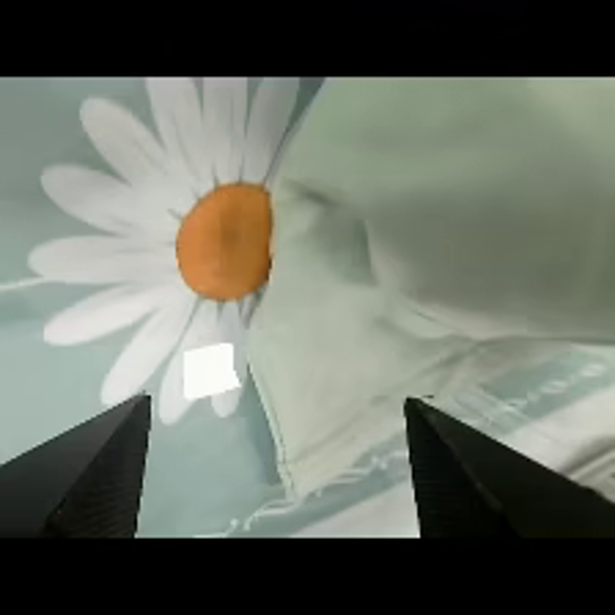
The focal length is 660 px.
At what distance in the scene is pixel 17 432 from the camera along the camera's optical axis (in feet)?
0.602

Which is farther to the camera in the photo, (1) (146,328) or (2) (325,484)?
(2) (325,484)

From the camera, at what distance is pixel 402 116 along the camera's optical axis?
0.219 metres

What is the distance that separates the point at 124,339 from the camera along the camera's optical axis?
19.2 cm

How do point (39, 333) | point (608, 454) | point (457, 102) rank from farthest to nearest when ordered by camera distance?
point (608, 454)
point (457, 102)
point (39, 333)

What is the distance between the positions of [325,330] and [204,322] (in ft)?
0.168

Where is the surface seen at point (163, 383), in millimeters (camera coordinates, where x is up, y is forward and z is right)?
(-20, 206, -38)

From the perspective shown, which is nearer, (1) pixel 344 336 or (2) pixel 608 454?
(1) pixel 344 336

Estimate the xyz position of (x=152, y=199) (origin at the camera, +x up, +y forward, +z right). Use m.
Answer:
(0.033, 0.182, -0.037)

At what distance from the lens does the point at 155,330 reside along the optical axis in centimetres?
19.7

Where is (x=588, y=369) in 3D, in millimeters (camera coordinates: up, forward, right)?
(-29, 367, 168)

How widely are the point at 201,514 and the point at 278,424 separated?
4.2 cm

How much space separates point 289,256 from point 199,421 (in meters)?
0.063

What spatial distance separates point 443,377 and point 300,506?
0.085 m

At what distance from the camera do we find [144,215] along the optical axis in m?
0.183

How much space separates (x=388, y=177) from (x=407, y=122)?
0.063ft

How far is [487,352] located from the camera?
30.5 cm

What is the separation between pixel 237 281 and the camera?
0.676ft

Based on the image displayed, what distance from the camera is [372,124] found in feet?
0.698

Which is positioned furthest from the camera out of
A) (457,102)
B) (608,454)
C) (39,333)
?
(608,454)

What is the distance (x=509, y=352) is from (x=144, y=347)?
190 mm

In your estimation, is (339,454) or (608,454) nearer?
(339,454)

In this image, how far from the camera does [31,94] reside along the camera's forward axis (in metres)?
0.156
